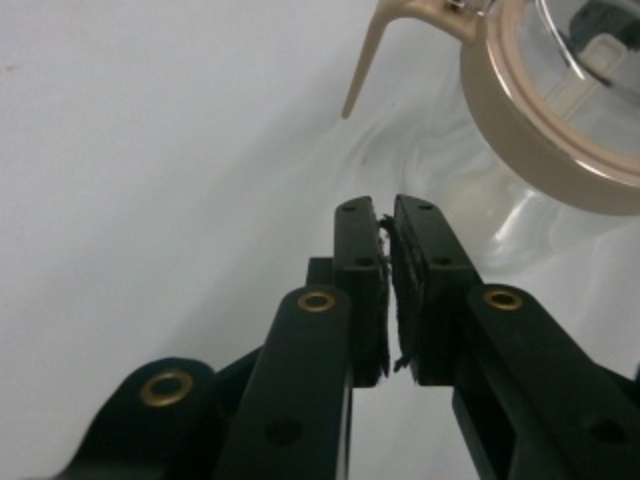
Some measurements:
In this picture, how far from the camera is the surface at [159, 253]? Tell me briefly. 17.0 centimetres from the camera.
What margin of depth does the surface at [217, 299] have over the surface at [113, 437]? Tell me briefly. About 11.2 centimetres.
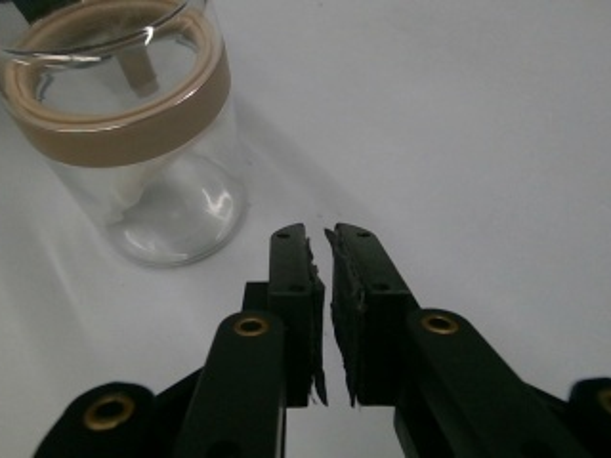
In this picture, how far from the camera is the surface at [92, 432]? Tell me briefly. 5.0 centimetres from the camera.
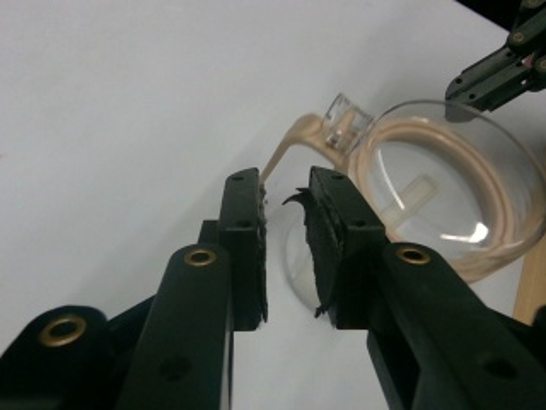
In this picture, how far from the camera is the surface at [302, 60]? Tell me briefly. 33.6 centimetres from the camera.
